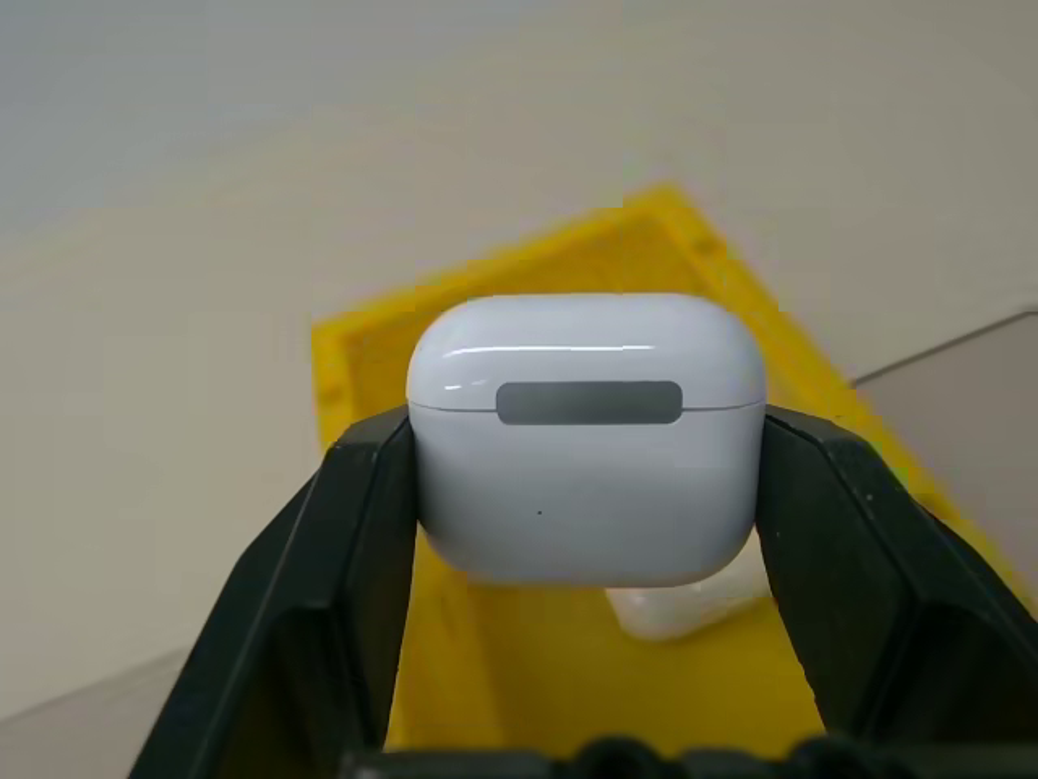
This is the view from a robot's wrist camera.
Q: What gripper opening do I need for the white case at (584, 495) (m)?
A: Something like 0.046 m.
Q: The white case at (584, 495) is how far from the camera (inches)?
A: I'd estimate 3.3 in.
